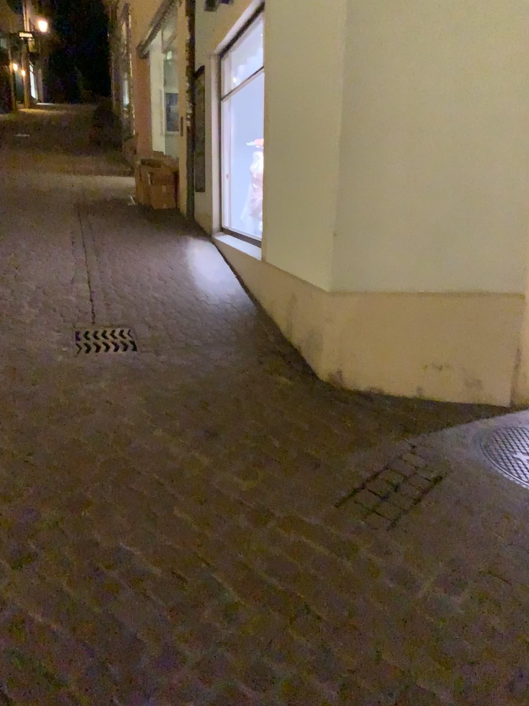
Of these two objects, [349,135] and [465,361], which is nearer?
[349,135]

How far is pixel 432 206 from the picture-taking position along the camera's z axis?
2.97 m

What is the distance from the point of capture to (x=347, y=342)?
3.16 metres

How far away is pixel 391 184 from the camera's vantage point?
116 inches

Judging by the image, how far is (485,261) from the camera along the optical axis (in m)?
3.06

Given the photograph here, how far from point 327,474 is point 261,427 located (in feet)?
1.45

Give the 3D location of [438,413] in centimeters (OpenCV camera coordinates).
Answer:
(91, 35, 304)

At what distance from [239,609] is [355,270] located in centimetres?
191

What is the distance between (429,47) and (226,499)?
229 centimetres

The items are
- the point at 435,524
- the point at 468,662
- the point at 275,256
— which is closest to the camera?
the point at 468,662

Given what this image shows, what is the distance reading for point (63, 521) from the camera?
1.96 metres

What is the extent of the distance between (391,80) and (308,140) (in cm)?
55

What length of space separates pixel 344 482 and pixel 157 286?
2.96 m

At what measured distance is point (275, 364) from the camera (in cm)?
339

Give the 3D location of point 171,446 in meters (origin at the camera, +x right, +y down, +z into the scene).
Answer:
(-0.39, 0.43, 2.46)

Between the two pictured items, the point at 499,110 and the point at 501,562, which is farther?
the point at 499,110

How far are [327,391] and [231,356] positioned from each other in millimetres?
673

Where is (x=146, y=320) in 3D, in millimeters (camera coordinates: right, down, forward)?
(-812, -175, 4047)

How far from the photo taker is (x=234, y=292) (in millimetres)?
4746

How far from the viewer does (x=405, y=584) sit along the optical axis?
182 cm

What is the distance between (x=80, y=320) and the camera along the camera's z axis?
157 inches

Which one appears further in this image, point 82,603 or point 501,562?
point 501,562

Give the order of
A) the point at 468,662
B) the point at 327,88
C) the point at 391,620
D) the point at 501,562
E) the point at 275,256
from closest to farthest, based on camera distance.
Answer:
1. the point at 468,662
2. the point at 391,620
3. the point at 501,562
4. the point at 327,88
5. the point at 275,256
